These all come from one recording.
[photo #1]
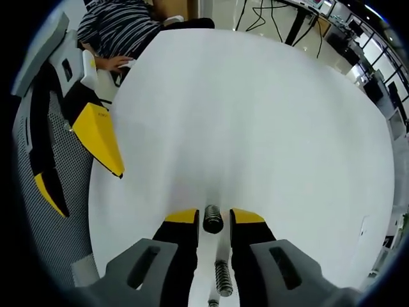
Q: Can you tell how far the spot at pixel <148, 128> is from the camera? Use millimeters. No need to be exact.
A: 169
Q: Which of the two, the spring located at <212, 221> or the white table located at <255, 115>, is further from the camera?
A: white table
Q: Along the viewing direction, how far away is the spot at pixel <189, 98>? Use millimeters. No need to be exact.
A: 182
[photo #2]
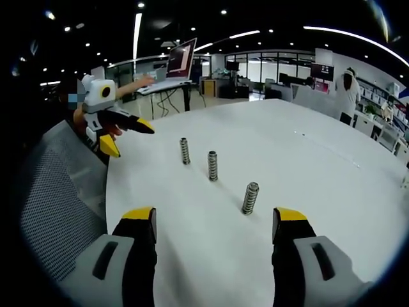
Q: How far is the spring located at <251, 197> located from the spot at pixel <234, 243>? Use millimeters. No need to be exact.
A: 65
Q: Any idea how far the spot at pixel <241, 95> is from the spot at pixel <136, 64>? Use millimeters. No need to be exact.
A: 4698
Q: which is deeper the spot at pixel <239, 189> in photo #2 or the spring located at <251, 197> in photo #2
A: spot at pixel <239, 189> in photo #2
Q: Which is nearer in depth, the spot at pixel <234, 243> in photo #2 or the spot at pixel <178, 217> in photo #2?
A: spot at pixel <234, 243> in photo #2
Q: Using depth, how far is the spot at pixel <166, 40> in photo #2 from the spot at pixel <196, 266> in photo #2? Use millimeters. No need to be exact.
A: 6281
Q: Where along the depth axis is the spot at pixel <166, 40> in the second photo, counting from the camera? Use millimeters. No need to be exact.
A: 3907
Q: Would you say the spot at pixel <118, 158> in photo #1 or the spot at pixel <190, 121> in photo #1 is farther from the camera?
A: spot at pixel <190, 121> in photo #1
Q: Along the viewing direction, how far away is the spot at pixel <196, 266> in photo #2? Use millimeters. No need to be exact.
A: 116
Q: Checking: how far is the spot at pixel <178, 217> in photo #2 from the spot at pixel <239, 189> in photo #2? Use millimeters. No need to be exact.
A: 111
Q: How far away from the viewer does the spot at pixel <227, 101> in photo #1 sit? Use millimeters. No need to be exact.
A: 180
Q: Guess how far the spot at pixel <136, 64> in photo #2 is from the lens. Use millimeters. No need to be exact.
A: 4327
